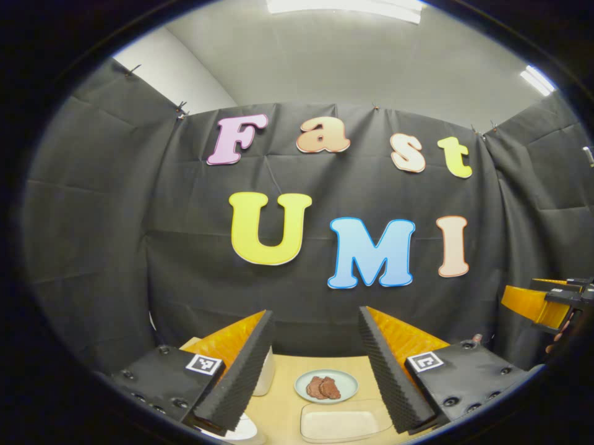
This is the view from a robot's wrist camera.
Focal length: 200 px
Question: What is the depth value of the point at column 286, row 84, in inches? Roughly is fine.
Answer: About 60 in from the camera.

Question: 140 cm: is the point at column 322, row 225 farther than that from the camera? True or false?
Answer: false

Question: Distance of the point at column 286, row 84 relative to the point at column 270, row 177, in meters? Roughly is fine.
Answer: Straight line: 1.60 m.

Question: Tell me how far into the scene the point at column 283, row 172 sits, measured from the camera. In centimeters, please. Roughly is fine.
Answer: Depth: 73 cm.

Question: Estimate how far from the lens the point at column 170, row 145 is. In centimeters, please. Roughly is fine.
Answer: 78 cm, roughly.

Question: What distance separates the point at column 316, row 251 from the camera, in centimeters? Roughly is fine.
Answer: Close to 70 cm.

